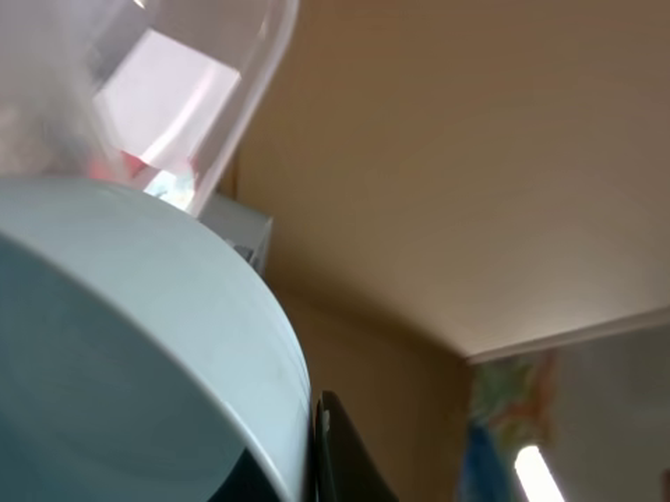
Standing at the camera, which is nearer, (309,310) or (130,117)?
(130,117)

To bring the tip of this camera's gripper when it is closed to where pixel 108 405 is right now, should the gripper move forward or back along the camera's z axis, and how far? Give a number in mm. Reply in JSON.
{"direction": "forward", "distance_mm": 23}

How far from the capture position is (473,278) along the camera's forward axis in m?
0.846

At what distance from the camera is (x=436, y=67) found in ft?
1.594

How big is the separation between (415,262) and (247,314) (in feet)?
2.688

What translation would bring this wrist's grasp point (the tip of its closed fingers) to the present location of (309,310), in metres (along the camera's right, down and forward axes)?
(-0.073, 0.142, 1.248)

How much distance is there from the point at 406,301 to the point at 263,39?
0.832 metres

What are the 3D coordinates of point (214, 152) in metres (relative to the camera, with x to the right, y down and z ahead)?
(-0.067, -0.054, 0.246)

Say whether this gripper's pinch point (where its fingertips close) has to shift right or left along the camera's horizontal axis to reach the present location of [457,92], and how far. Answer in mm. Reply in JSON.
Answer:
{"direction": "right", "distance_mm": 140}

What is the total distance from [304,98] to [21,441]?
54.2 centimetres

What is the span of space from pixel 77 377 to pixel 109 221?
6.9 cm

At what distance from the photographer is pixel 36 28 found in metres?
0.210

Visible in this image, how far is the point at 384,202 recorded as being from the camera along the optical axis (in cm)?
74.0

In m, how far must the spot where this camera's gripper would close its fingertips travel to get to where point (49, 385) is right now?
0.072

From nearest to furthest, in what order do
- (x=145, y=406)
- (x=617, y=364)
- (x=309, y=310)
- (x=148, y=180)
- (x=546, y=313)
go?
(x=145, y=406) < (x=148, y=180) < (x=546, y=313) < (x=309, y=310) < (x=617, y=364)

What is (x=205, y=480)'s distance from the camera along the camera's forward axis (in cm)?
12.4

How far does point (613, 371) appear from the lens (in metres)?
1.911

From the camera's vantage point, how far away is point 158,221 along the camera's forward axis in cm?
7.8

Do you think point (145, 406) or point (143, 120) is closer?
point (145, 406)

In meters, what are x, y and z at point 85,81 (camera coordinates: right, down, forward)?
(-0.138, -0.094, 0.241)

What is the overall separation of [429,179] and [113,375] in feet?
1.920

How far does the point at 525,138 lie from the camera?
0.536 meters

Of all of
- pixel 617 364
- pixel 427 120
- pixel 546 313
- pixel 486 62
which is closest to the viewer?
pixel 486 62

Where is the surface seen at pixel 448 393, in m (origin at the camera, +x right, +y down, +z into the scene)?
(0.301, 0.382, 1.223)

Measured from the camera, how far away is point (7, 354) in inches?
4.28

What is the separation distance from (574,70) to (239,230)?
1.502 feet

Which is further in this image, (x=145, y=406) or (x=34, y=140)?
(x=34, y=140)
